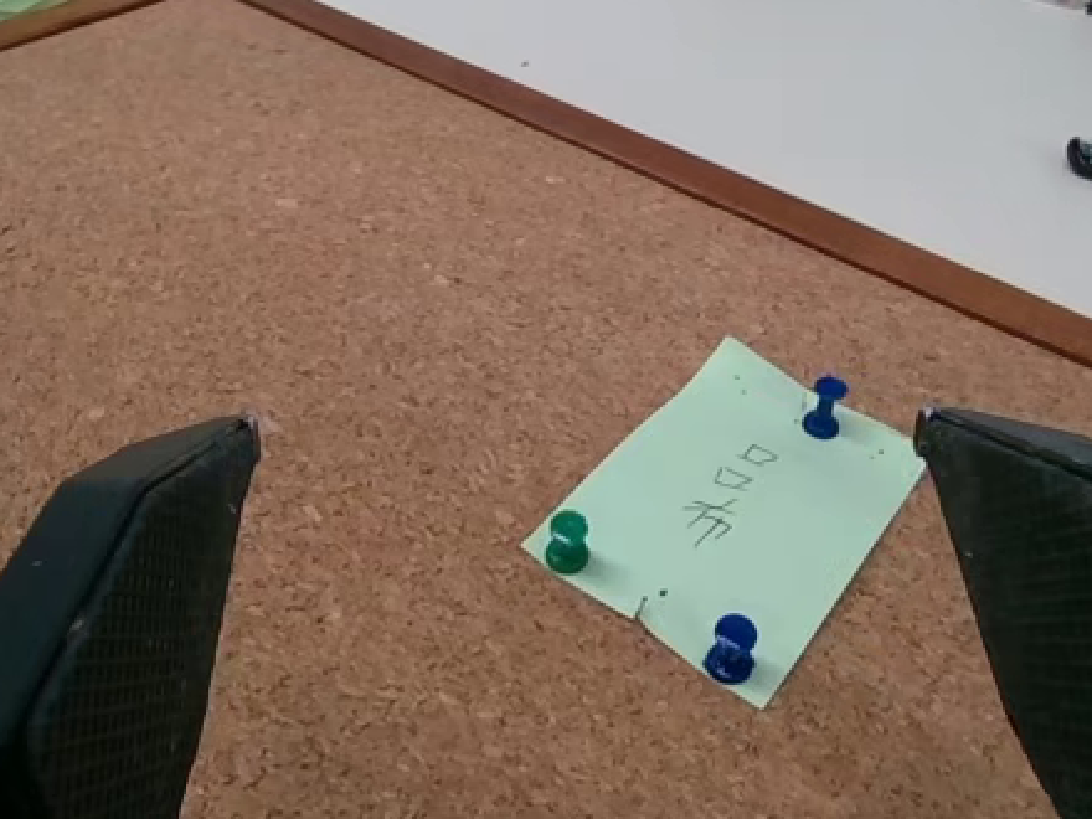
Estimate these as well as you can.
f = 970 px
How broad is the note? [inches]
approximately 2.0 inches
